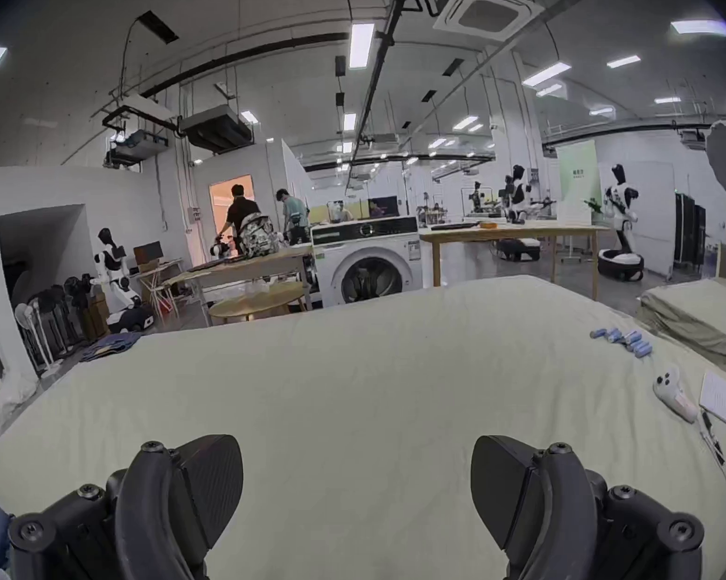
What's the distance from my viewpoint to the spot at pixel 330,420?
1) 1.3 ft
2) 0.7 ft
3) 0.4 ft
1) 1.3 ft
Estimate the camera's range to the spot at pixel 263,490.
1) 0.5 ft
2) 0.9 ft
2) 0.9 ft
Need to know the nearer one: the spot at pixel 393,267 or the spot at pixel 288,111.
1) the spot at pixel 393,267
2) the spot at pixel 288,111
1) the spot at pixel 393,267
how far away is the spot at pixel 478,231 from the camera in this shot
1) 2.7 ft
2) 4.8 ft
2) 4.8 ft
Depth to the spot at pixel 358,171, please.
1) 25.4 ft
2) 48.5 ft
1) 25.4 ft
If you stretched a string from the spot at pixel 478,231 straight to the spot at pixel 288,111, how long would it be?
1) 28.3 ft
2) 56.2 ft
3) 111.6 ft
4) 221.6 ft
1) 28.3 ft
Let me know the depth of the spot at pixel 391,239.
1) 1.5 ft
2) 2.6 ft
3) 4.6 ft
3) 4.6 ft
